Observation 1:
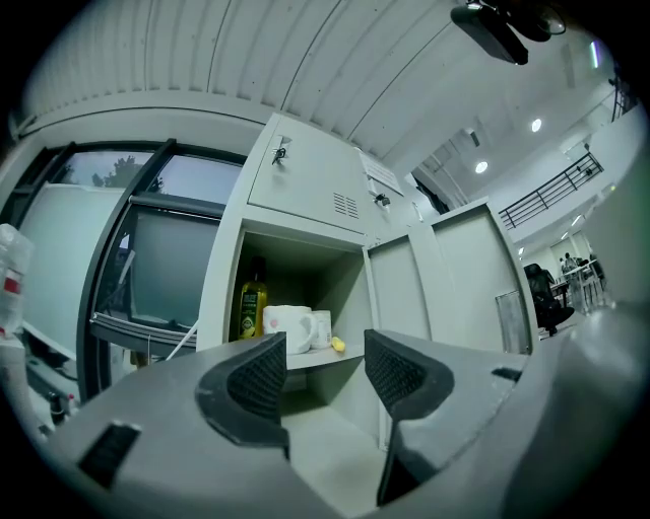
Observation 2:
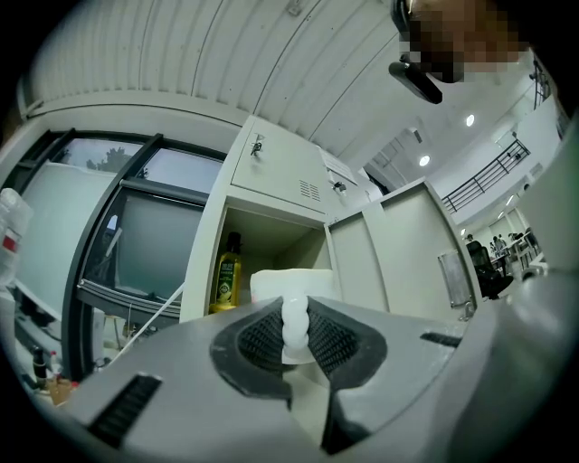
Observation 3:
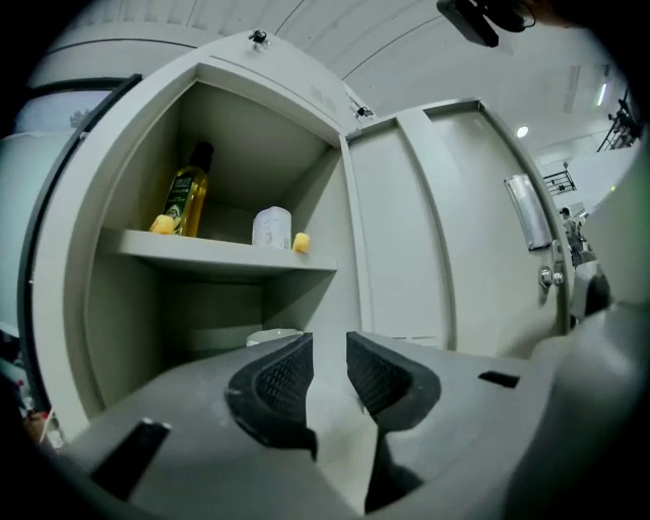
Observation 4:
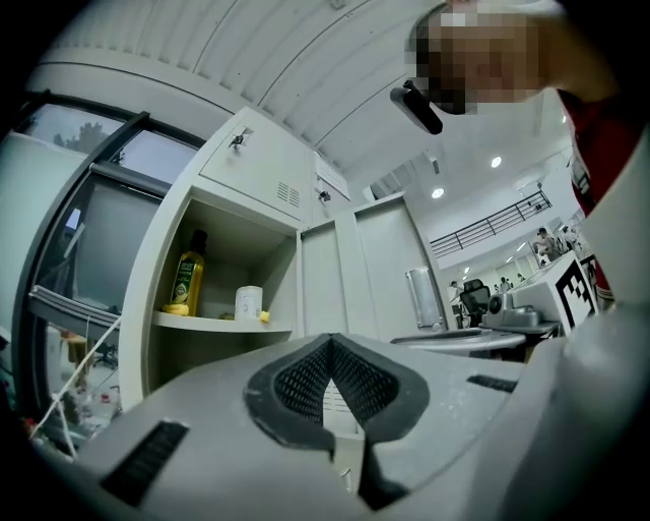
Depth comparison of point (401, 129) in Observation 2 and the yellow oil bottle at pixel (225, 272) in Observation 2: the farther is point (401, 129) in Observation 2.
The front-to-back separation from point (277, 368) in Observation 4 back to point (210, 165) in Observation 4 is 18.1 cm.
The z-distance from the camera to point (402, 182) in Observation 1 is 65.6 cm.
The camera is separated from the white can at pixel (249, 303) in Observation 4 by 31.4 cm.
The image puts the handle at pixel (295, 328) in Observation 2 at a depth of 10.0 cm.
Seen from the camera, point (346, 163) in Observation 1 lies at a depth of 44.9 cm.
